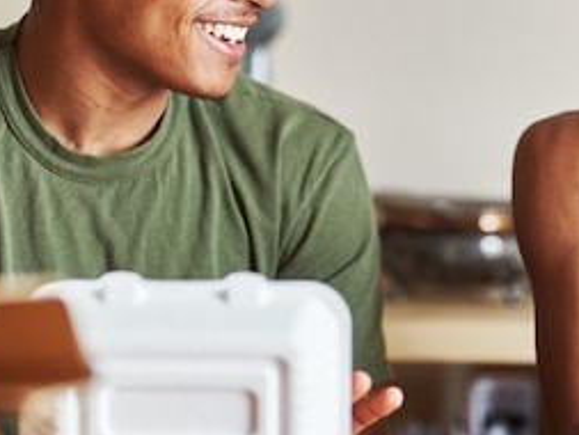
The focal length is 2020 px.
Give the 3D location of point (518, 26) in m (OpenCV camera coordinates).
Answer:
(0.40, -0.33, 3.51)

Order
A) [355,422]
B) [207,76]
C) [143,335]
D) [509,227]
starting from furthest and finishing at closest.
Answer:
[509,227] > [207,76] > [355,422] > [143,335]

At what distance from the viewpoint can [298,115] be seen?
6.55 ft

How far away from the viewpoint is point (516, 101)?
3521 millimetres

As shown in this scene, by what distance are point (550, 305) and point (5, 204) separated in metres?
0.51

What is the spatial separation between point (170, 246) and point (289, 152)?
150mm

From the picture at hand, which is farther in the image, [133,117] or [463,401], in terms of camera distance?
[463,401]

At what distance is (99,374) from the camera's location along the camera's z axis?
1.24 m

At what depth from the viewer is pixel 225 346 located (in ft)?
4.00

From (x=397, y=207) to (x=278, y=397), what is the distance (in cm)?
204

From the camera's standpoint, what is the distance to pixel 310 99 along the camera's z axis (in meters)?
3.61

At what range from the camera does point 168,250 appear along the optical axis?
192 cm

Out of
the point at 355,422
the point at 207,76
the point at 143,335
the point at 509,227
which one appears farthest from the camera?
the point at 509,227

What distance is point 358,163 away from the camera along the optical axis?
6.66 ft

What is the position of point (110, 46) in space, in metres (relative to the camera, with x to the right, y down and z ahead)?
(-0.17, -0.16, 1.96)

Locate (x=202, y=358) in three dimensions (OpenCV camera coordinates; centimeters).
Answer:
(-5, 8, 122)

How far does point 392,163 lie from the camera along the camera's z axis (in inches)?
141

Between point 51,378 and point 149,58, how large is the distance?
37.0 inches

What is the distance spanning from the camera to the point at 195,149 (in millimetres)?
1978

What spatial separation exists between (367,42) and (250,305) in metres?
2.38

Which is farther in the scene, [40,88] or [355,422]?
[40,88]

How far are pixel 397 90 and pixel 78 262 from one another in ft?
5.67

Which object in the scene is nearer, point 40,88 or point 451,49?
point 40,88
